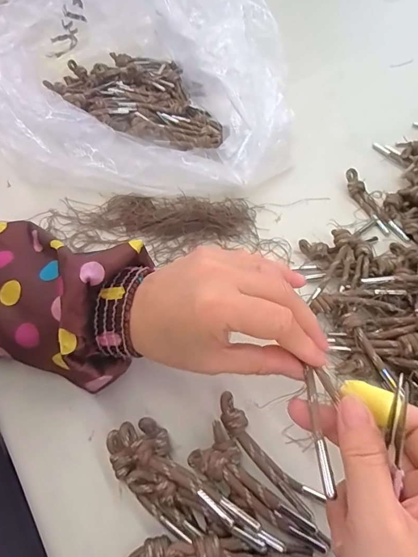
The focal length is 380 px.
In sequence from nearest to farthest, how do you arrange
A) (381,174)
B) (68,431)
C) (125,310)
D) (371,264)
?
1. (125,310)
2. (68,431)
3. (371,264)
4. (381,174)

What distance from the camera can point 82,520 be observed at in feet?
0.851

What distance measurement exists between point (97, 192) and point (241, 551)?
1.074ft

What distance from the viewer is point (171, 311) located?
222mm

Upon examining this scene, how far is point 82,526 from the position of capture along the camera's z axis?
25.8 centimetres

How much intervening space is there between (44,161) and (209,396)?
0.285 metres

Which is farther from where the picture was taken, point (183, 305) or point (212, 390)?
point (212, 390)

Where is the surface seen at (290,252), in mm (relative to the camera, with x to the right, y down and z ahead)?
(76, -26, 370)

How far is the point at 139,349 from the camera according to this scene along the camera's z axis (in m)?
0.246

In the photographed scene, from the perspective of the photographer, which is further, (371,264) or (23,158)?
(23,158)

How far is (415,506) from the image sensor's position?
7.26 inches

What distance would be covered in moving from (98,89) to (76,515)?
0.447 meters

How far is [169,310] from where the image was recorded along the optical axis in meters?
0.223

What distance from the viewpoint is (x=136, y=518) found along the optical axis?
0.258 meters

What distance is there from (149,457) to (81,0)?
21.47 inches

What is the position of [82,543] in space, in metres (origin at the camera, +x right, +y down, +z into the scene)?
(-0.078, 0.158, 0.253)

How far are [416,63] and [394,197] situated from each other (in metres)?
0.327

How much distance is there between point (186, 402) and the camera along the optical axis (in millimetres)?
292

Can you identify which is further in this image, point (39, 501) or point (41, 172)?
point (41, 172)

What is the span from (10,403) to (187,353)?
155mm

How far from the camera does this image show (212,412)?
0.288m

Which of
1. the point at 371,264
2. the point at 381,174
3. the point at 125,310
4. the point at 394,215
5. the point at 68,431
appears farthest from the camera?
the point at 381,174

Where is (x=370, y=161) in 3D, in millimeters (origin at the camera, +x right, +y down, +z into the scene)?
(186, -137, 447)
